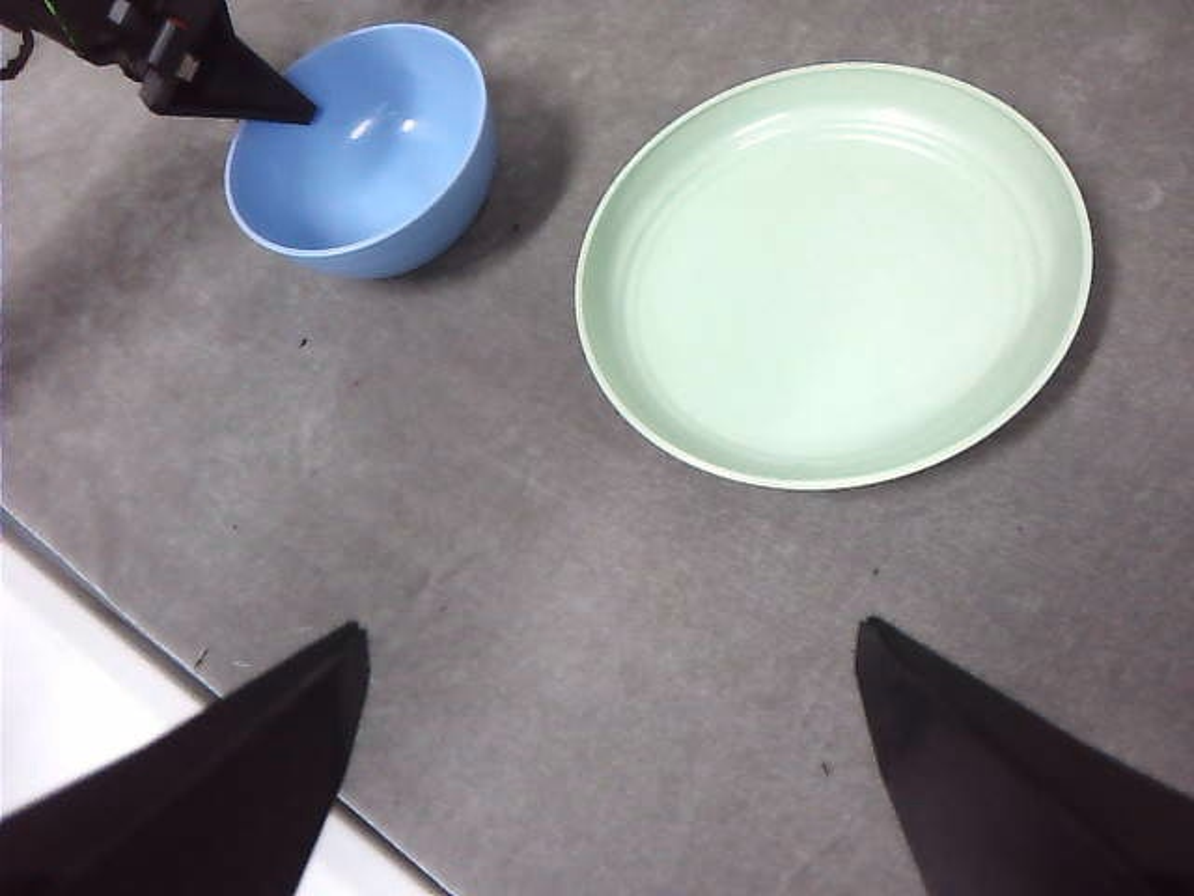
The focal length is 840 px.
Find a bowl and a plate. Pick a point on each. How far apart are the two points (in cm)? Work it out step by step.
Bowl: pixel (362, 191), depth ≈ 44.9 cm
Plate: pixel (834, 271), depth ≈ 35.5 cm
Gap in the image plane ≈ 23.5 cm
Depth gap = 44.9 - 35.5 = 9.4 cm
Straight-line distance = √(gap in the image plane² + depth gap²) = √(23.5² + 9.4²) = 25.3 cm
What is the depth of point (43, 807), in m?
0.076
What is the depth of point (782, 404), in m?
0.338
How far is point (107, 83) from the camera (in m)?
0.564
